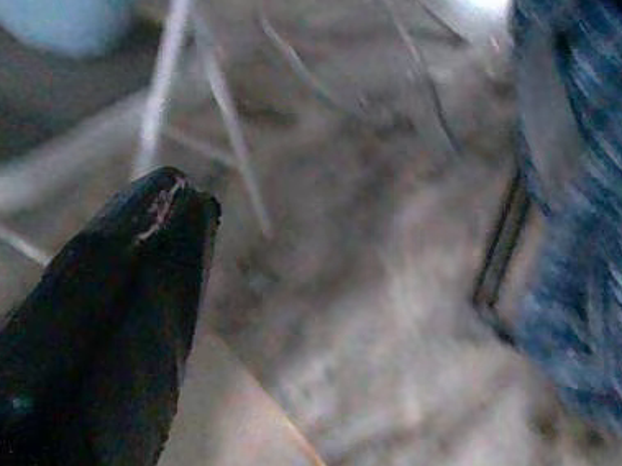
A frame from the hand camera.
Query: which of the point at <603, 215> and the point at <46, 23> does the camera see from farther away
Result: point at <46, 23>
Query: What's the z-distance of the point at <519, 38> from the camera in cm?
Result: 39
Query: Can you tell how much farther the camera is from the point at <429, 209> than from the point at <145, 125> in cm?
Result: 40
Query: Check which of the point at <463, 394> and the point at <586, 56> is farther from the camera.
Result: point at <463, 394>
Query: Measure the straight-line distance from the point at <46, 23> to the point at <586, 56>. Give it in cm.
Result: 65
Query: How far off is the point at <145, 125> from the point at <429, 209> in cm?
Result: 57
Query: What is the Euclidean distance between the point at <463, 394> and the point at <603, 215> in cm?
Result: 67
